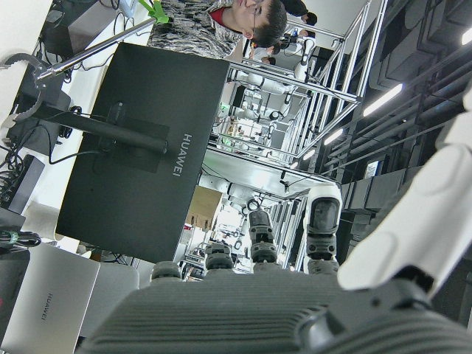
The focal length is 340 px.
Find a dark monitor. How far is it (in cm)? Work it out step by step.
Pixel: (128, 197)
Edges: (111, 250), (172, 51)
Size in the image = √((172 − 111)² + (250 − 51)²) = 208 px
Physical size ≈ 53.3 cm
Distance from the camera = focal length × physical size ÷ size in the image = 340 × 53.3 ÷ 208 = 87.1 cm
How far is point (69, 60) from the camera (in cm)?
73.5
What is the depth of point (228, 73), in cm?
85.8
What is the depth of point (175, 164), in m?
0.84
